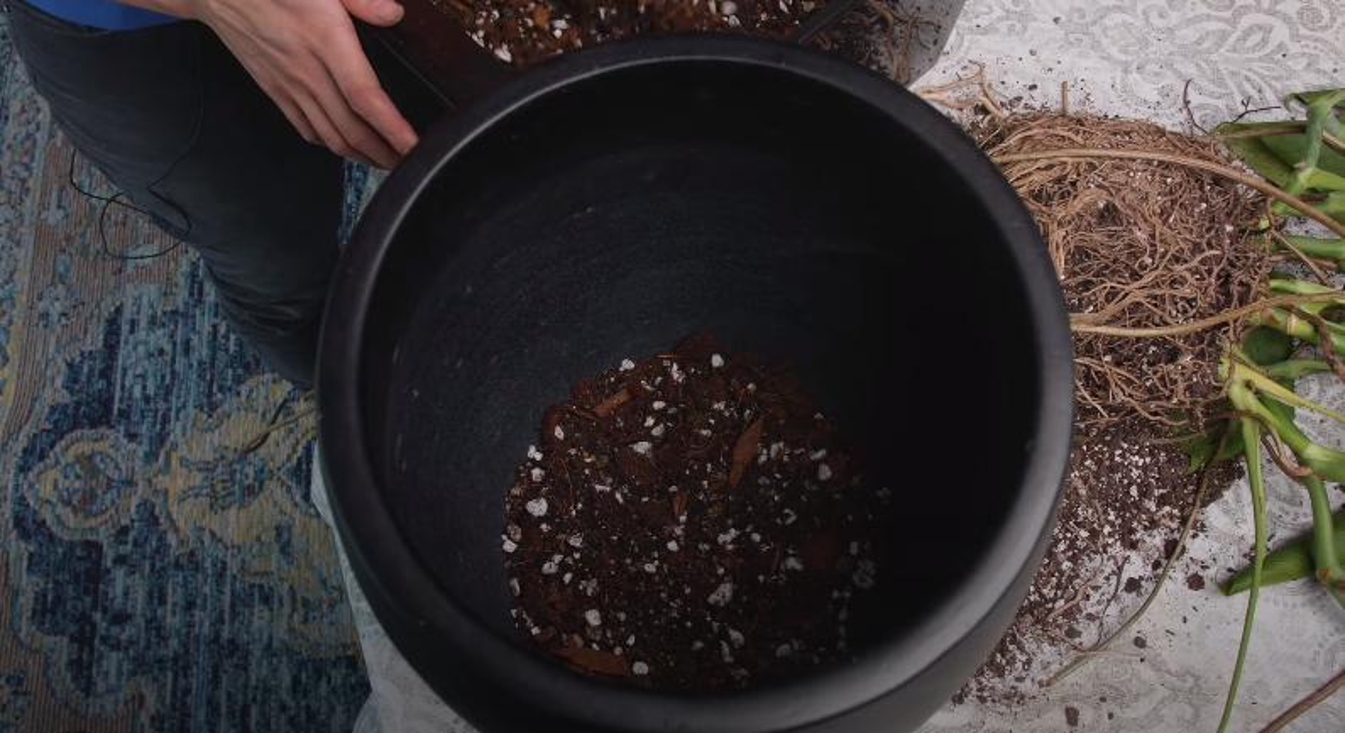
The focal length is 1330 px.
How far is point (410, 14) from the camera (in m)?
0.744
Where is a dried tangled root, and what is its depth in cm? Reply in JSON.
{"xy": [1136, 256], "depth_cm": 86.4}
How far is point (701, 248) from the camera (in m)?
0.800
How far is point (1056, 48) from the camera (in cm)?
100.0
